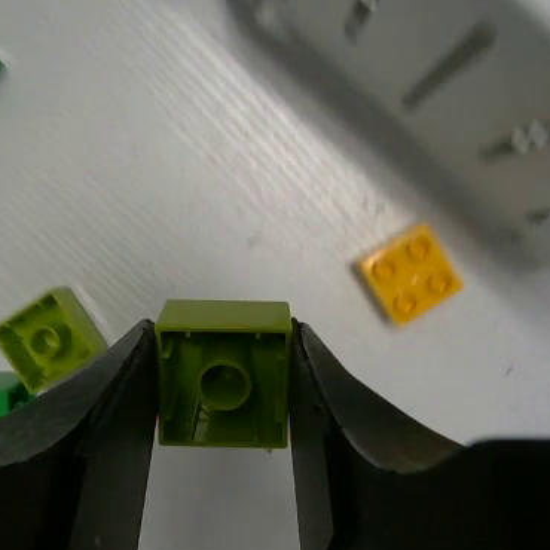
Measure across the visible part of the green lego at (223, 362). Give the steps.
True span ≈ 3.5 cm
Opposite edges: (221, 446), (225, 301)
Span in the image = √((225 − 221)² + (446 − 301)²) = 145 px
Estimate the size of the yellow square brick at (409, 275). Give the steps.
True span ≈ 3.2 cm
Opposite edges: (376, 295), (444, 254)
Span in the image = √((444 − 376)² + (295 − 254)²) = 79 px
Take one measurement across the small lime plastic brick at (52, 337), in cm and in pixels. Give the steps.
True span ≈ 3.6 cm
Opposite edges: (11, 364), (86, 315)
Span in the image = √((86 − 11)² + (364 − 315)²) = 90 px
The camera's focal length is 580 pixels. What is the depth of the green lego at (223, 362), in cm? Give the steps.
Depth = focal length × true span / span in the image = 580 × 3.5 / 145 = 14.0 cm
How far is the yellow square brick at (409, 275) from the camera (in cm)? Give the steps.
Depth = focal length × true span / span in the image = 580 × 3.2 / 79 = 23.5 cm
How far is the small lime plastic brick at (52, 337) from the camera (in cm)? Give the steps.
Depth = focal length × true span / span in the image = 580 × 3.6 / 90 = 23.2 cm
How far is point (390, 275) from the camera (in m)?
0.233
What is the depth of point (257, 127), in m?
0.251
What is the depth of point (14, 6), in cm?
25.0
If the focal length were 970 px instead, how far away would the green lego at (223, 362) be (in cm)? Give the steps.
Depth = focal length × true span / span in the image = 970 × 3.5 / 145 = 23.4 cm
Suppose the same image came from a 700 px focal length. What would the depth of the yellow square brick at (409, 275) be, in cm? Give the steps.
Depth = focal length × true span / span in the image = 700 × 3.2 / 79 = 28.4 cm
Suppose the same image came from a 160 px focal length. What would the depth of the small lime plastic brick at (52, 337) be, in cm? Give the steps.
Depth = focal length × true span / span in the image = 160 × 3.6 / 90 = 6.4 cm
